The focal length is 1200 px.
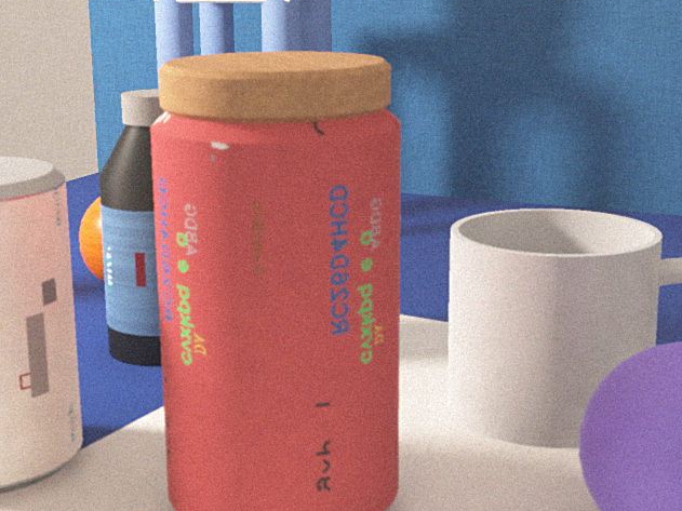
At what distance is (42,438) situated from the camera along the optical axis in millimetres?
422

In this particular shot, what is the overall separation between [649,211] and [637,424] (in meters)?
0.529

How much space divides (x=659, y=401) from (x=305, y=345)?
0.105m

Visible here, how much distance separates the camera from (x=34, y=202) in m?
0.403

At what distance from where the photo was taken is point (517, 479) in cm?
43.1

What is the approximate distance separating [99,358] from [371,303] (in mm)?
230

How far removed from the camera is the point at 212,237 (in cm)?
35.4

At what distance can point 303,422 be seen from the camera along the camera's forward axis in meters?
0.365

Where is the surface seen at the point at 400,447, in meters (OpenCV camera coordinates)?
(0.023, 0.073, 0.458)

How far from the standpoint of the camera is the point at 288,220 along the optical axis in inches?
13.73

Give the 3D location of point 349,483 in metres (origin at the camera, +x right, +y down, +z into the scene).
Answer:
(0.003, 0.072, 0.377)

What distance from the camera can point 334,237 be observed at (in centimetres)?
35.4

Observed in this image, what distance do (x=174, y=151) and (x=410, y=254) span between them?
1.319ft

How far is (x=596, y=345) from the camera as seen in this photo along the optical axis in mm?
447

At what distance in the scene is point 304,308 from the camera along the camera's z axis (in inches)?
14.03

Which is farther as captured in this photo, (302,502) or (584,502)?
(584,502)

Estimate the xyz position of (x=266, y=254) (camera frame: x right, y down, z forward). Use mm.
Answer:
(-22, 0, 351)

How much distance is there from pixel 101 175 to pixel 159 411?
117mm

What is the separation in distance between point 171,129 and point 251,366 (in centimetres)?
7.6
